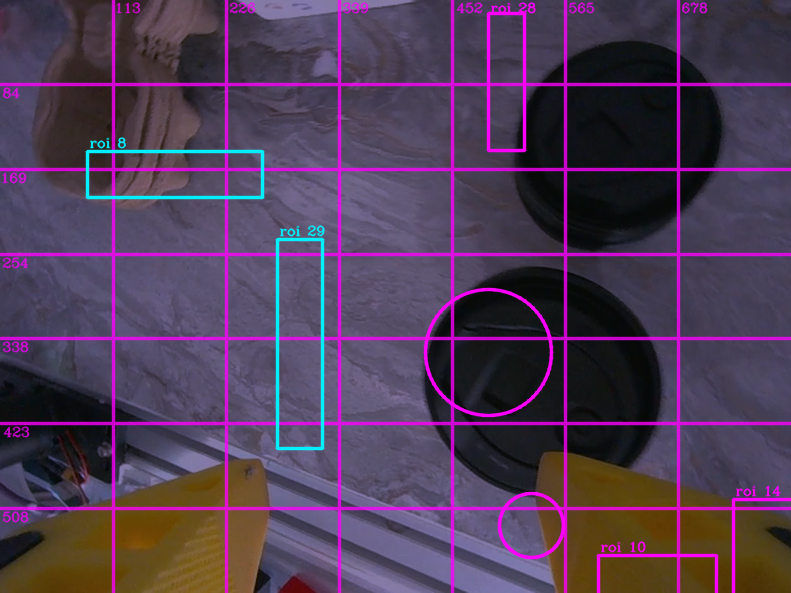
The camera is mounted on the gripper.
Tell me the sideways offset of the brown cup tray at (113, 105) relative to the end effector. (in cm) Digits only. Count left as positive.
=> +21.5
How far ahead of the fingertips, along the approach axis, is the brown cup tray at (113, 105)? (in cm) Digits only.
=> 32.0
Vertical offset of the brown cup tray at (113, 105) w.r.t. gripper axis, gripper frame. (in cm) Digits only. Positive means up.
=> +4.9
